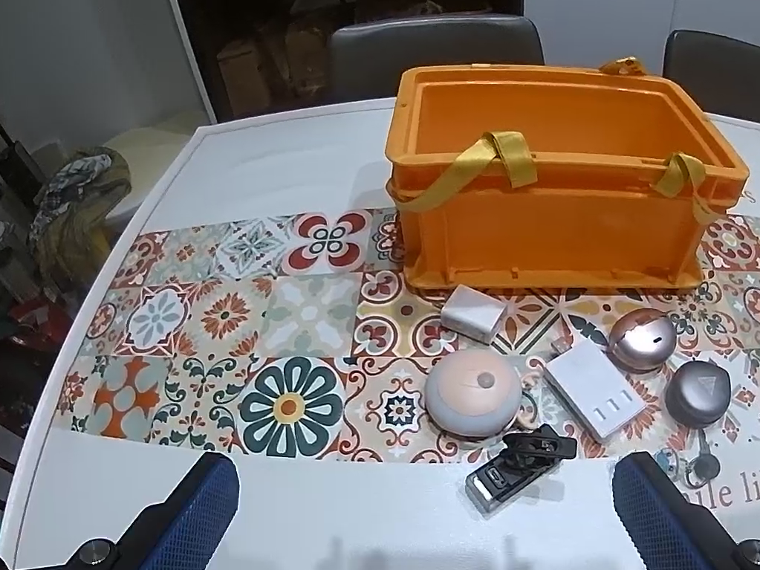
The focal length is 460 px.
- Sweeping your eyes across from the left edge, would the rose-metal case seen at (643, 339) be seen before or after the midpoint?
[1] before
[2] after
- 2
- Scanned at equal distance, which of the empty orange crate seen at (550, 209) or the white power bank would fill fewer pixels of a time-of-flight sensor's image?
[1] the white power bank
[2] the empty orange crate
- 1
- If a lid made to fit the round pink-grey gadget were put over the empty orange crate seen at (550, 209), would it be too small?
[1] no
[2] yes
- 2
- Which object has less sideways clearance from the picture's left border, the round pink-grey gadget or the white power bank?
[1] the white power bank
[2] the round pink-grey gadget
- 2
